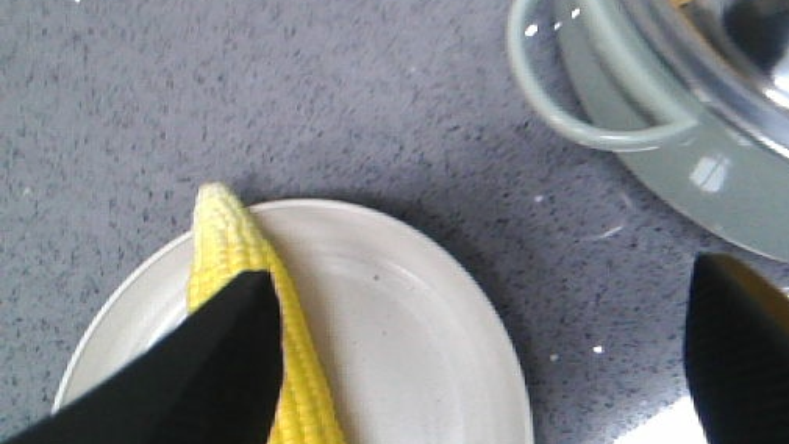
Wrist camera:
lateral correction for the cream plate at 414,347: left
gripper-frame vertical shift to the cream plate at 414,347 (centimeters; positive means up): -14
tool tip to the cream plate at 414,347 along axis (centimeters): 17
